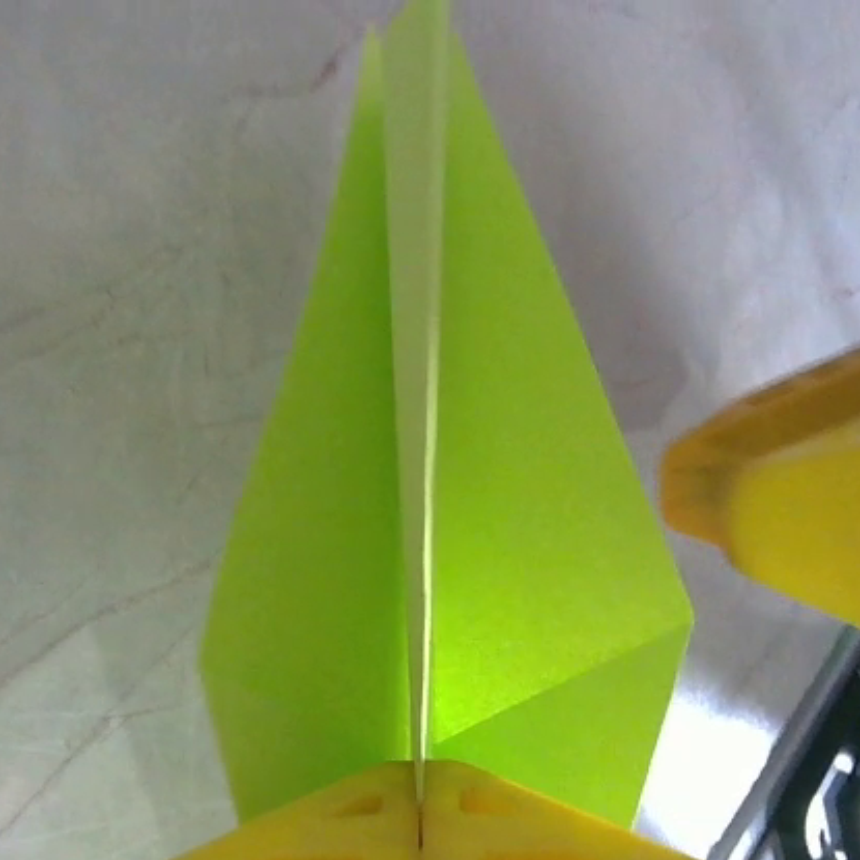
- Report the horizontal and vertical correction that brings the gripper in line with the paper at (450, 585).
- Approximately 0.4 cm right and 1.3 cm up.
